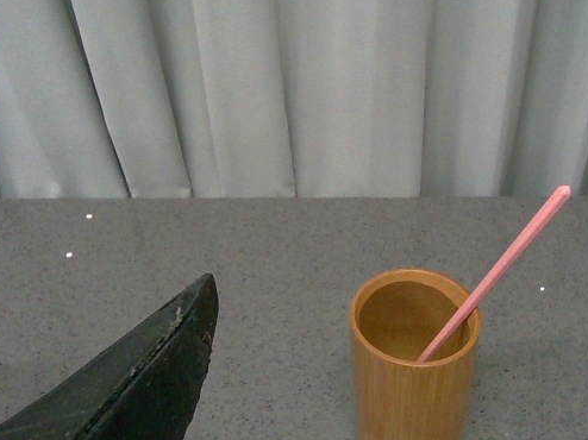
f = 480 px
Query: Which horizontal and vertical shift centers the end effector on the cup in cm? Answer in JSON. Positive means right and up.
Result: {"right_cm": 1.9, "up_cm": -18.8}
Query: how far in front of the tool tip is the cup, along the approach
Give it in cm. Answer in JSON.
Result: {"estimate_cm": 10.4}
